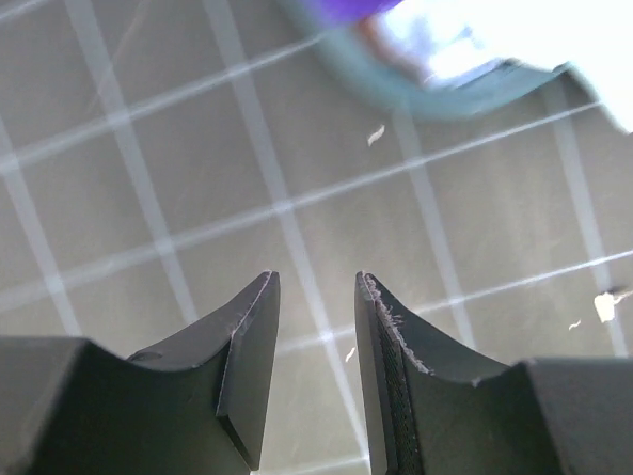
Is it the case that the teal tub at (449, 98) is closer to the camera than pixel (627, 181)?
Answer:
Yep
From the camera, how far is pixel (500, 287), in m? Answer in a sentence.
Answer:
From where the picture was taken, pixel (500, 287) is about 0.310 metres away.
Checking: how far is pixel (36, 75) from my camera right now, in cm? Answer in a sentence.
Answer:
Pixel (36, 75) lies at roughly 33.3 centimetres from the camera.
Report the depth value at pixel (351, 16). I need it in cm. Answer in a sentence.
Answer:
The distance from the camera to pixel (351, 16) is 21.5 centimetres.
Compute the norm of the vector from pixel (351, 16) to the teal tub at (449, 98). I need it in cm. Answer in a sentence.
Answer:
Between pixel (351, 16) and the teal tub at (449, 98), the distance is 6.8 centimetres.
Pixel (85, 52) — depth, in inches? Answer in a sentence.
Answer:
From where the picture was taken, pixel (85, 52) is about 12.8 inches away.
